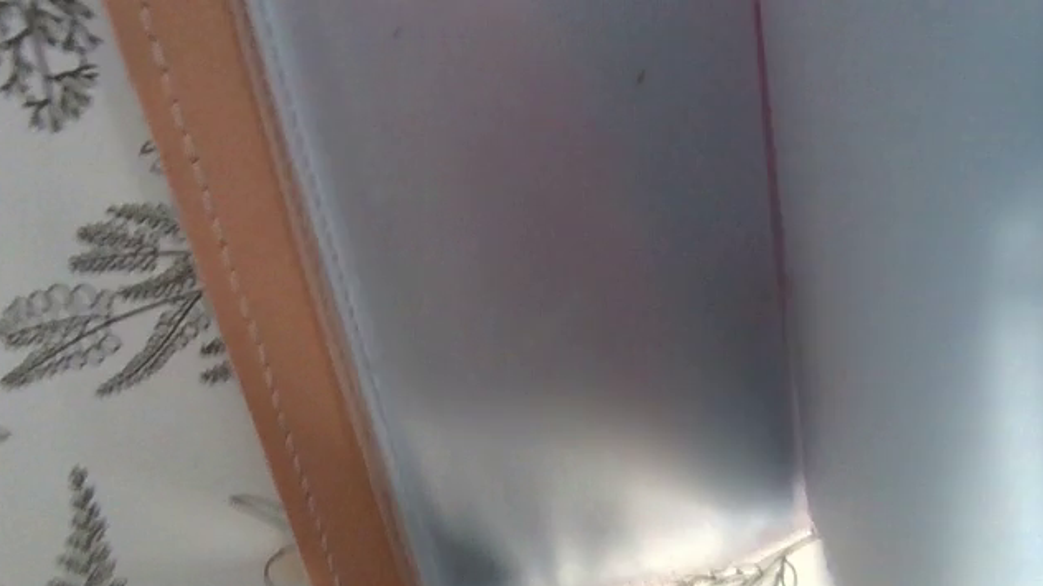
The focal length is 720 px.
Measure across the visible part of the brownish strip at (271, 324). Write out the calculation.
Actual span: about 1.2 cm
Edge pixels: (226, 341), (322, 307)
Span in pixels = sqrt((322 - 226)^2 + (341 - 307)^2) = 102 px
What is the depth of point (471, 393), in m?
0.087
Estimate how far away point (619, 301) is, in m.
0.086
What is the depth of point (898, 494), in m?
0.107
